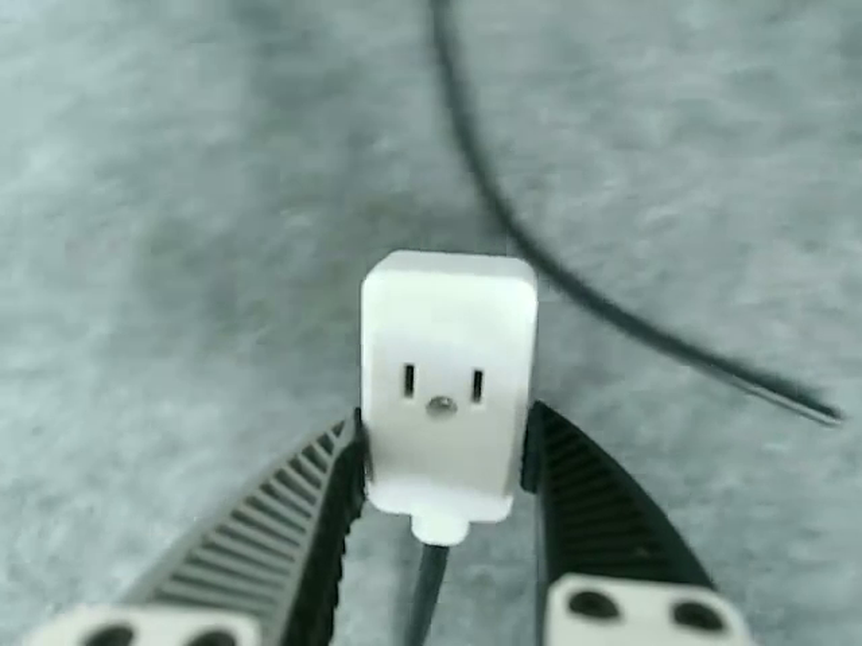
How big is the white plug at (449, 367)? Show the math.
Physical size ≈ 5.7 cm
Edges: (449, 253), (449, 544)
Size in pixels = 544 − 253 = 291 px
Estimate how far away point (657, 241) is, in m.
0.12
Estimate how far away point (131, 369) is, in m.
0.15
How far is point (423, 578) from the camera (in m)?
0.15
